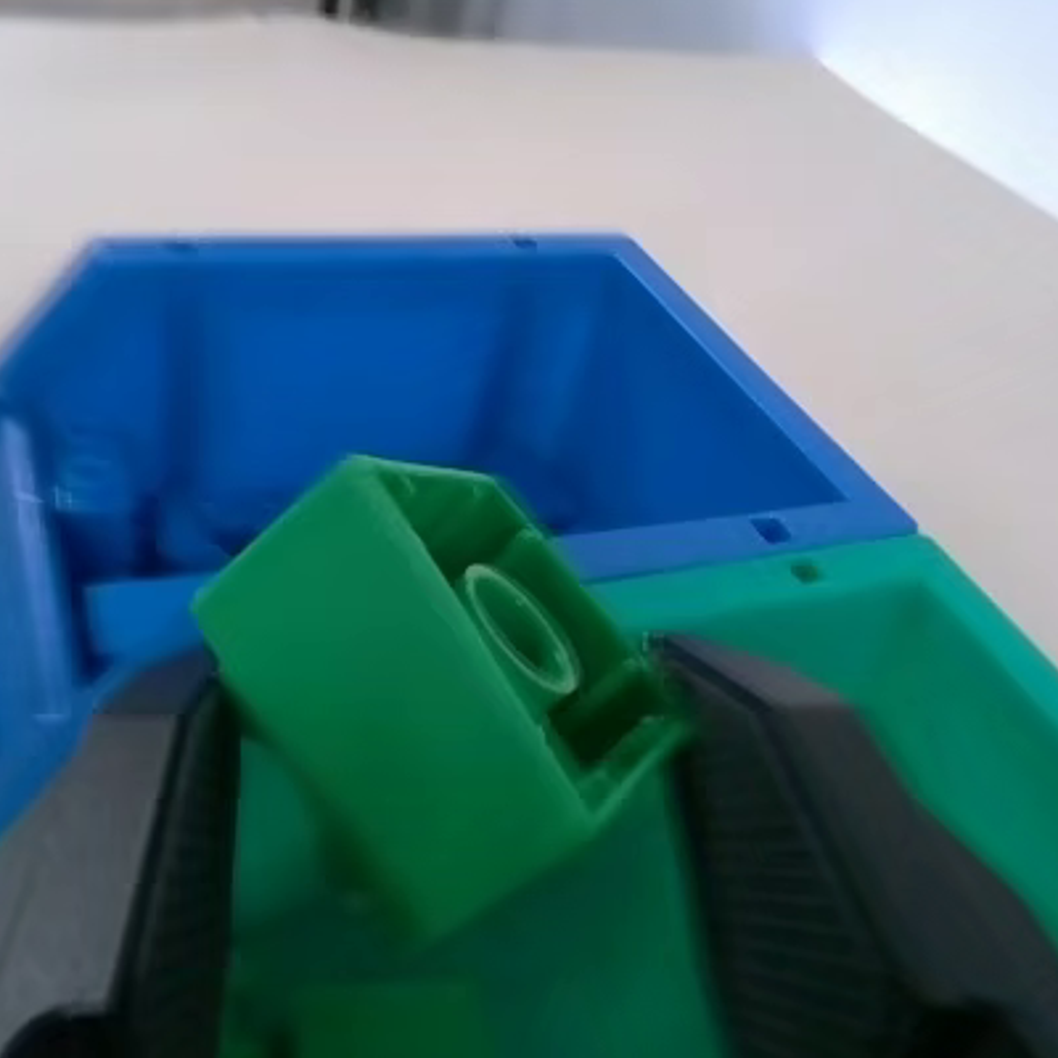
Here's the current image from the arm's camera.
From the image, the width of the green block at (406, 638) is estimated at 3 cm.
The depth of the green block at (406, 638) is 8 cm.
